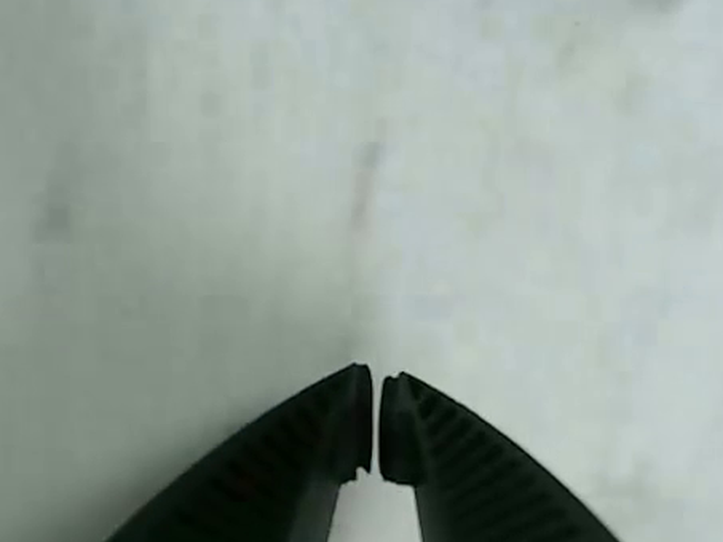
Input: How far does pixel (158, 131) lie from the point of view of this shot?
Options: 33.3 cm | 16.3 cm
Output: 16.3 cm
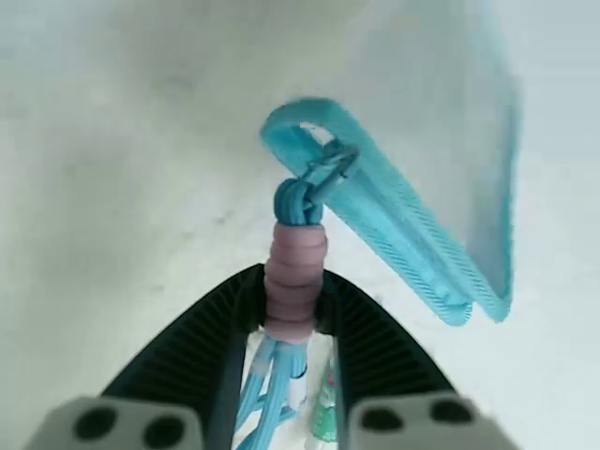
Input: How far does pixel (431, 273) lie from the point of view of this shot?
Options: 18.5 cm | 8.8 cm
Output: 18.5 cm
